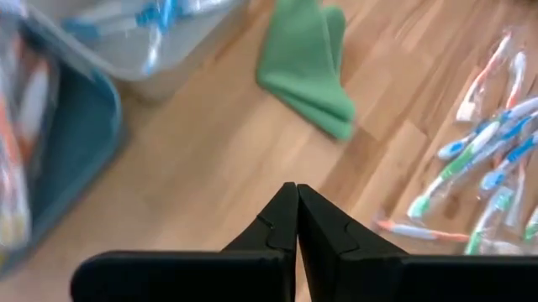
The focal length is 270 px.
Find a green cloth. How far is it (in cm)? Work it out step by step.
Location: (298, 72)
Edges: (257, 69), (340, 69)
Size in pixels = 340 − 257 = 83 px
True size ≈ 10.0 cm
Depth = focal length × true size / size in pixels = 270 × 10.0 / 83 = 32.5 cm
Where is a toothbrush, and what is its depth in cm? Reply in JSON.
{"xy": [467, 107], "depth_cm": 36.4}
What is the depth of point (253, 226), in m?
0.070
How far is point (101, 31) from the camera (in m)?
0.278
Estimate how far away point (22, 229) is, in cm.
21.7
